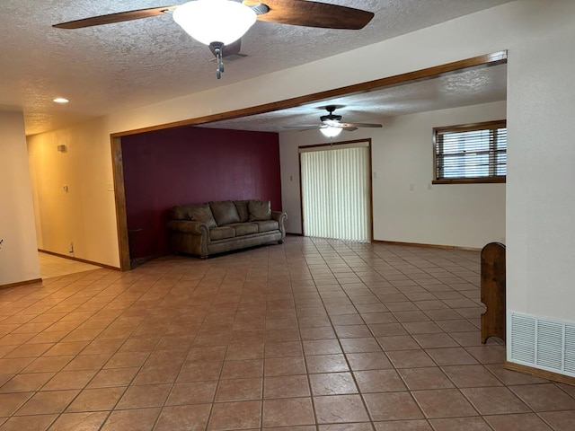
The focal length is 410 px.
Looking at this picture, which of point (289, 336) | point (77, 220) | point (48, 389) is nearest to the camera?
point (48, 389)

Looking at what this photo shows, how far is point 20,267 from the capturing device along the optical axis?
18.1ft

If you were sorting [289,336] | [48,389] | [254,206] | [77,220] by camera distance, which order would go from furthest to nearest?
[254,206], [77,220], [289,336], [48,389]

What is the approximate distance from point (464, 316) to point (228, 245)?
4245 mm

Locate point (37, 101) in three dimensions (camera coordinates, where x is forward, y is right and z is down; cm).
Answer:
(470, -289, -132)

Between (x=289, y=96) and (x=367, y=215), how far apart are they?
4.49 meters

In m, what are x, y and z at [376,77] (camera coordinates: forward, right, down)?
(3.16, 0.69, -1.07)

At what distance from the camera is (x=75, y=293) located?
16.6 ft

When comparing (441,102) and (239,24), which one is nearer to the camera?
(239,24)

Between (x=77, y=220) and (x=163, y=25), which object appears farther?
(x=77, y=220)

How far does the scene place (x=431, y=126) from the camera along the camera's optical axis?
22.4 ft

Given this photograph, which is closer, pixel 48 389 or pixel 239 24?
pixel 239 24

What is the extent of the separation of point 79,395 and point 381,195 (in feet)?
19.8

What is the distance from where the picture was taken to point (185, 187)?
7578 mm

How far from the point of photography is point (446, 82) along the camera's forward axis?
4.58 m

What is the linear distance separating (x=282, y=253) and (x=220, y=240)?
1.08 meters

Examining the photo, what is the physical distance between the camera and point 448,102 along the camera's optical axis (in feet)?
19.8

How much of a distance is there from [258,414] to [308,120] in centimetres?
566

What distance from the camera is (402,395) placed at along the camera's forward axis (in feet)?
7.95

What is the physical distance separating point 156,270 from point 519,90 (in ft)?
17.0

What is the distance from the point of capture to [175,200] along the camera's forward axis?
7.45 meters

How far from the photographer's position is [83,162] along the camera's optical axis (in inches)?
256

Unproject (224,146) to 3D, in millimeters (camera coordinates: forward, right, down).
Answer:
(8219, -1278, -1387)
